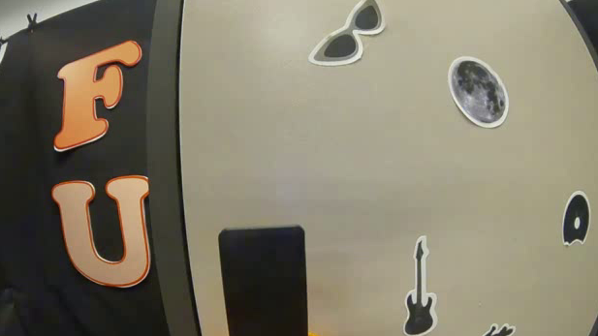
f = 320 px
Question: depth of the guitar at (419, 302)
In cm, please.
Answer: 14.5 cm or so.

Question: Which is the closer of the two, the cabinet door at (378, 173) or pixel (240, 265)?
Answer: It's pixel (240, 265).

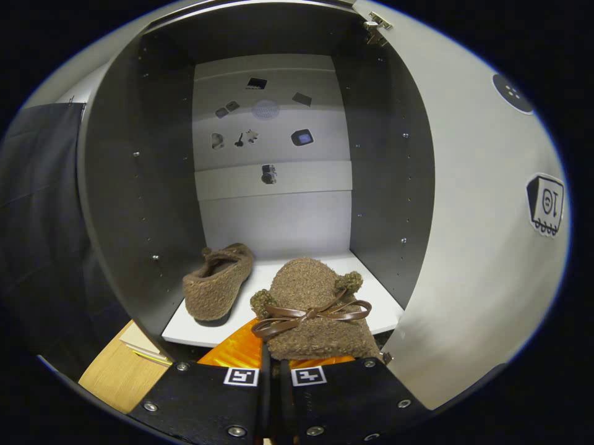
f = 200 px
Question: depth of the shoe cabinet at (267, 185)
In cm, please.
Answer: 40.7 cm or so.

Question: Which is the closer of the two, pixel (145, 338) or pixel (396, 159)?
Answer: It's pixel (396, 159).

